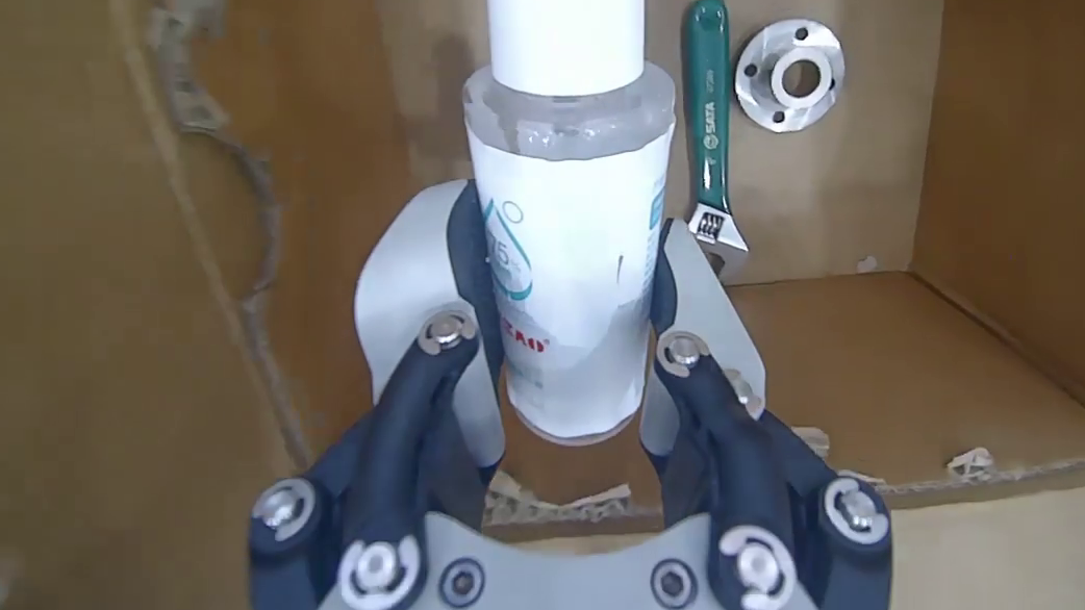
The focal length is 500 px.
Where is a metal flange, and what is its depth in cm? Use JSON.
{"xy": [789, 79], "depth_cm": 25.9}
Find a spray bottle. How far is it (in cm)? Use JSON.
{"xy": [563, 177], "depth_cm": 8.7}
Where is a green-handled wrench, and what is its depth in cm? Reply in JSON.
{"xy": [708, 118], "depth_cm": 26.7}
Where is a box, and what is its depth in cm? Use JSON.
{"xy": [1051, 23], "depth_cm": 18.1}
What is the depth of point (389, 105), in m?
0.27
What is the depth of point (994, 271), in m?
0.23
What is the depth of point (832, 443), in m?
0.19
